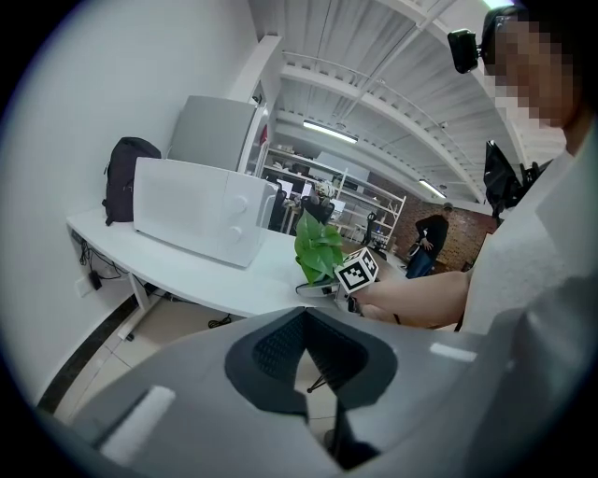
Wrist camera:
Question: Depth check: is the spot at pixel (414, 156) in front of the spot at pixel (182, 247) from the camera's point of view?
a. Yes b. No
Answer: b. No

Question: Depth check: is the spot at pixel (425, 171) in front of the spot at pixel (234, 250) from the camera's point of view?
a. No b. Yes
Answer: a. No

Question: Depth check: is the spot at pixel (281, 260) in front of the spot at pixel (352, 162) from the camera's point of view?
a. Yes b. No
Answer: a. Yes

